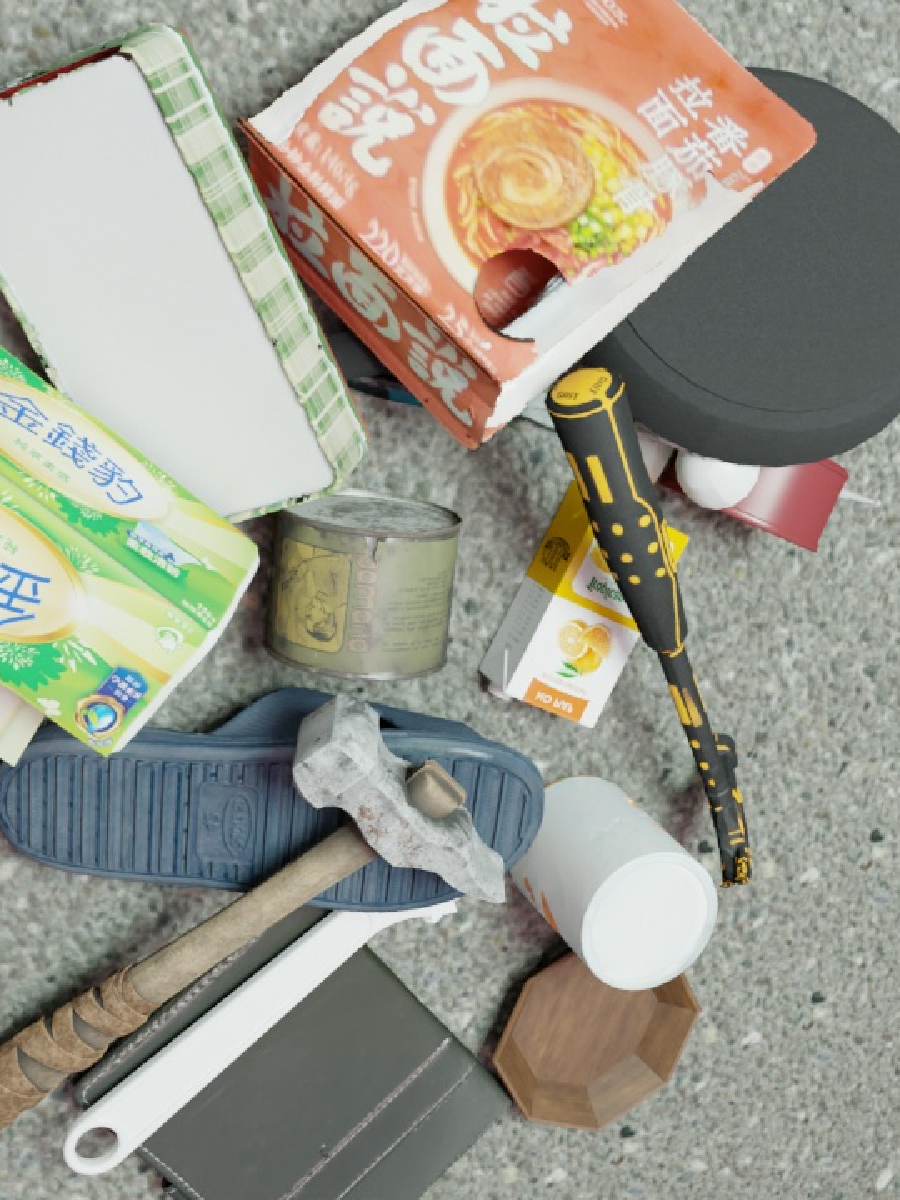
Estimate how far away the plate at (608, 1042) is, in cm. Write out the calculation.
Opposite edges: (496, 1043), (686, 1042)
True size across the view ~ 11.4 cm
Size in pixels = sqrt((686 - 496)**2 + (1043 - 1042)**2) = 190 px
Focal length ~ 1530 px
Depth = focal length * true size / size in pixels = 1530 * 11.4 / 190 = 91.8 cm
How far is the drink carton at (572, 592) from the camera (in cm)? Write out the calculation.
Opposite edges: (583, 502), (489, 692)
True size across the view ~ 11.3 cm
Size in pixels = sqrt((583 - 489)**2 + (692 - 502)**2) = 212 px
Depth = focal length * true size / size in pixels = 1530 * 11.3 / 212 = 81.6 cm
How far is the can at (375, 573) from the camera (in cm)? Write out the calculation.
Opposite edges: (268, 582), (453, 582)
True size across the view ~ 9.0 cm
Size in pixels = 453 - 268 = 185 px
Depth = focal length * true size / size in pixels = 1530 * 9.0 / 185 = 74.4 cm
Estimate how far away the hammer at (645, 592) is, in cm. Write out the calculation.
Opposite edges: (576, 369), (737, 884)
True size across the view ~ 27.0 cm
Size in pixels = sqrt((737 - 576)**2 + (884 - 369)**2) = 540 px
Depth = focal length * true size / size in pixels = 1530 * 27.0 / 540 = 76.5 cm
